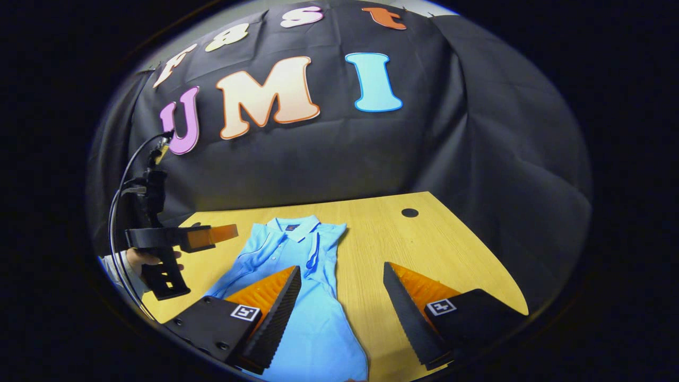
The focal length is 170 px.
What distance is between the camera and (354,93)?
465mm

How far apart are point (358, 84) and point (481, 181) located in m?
0.71

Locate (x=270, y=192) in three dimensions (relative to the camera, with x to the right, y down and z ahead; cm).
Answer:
(-26.4, -1.3, 60.6)

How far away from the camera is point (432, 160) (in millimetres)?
612

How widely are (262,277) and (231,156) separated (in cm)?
47.5

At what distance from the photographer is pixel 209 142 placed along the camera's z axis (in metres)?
0.45

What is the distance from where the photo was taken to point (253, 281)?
0.967ft

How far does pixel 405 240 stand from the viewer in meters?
0.39

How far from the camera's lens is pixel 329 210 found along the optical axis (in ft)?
1.91

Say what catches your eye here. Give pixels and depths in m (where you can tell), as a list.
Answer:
- table [424,249]: 0.344 m
- shirt [318,318]: 0.218 m
- cable [111,218]

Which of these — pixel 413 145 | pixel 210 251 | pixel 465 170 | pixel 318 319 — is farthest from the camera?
pixel 465 170

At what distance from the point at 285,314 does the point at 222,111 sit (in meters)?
0.66

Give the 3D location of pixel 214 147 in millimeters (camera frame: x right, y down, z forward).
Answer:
(-454, -198, 467)

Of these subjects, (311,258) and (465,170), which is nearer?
(311,258)

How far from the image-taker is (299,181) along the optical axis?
0.60m

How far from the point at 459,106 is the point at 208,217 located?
1252 mm

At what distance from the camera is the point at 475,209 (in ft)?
2.15
